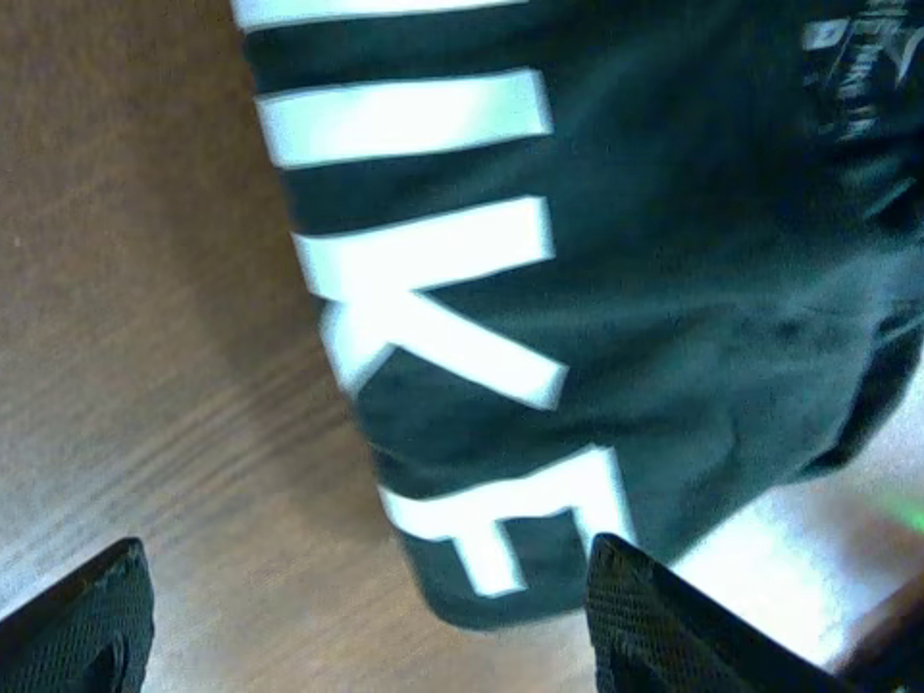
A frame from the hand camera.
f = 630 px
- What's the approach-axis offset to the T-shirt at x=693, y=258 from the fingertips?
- 12.2 centimeters
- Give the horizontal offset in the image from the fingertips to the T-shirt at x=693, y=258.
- 10.4 centimeters to the right
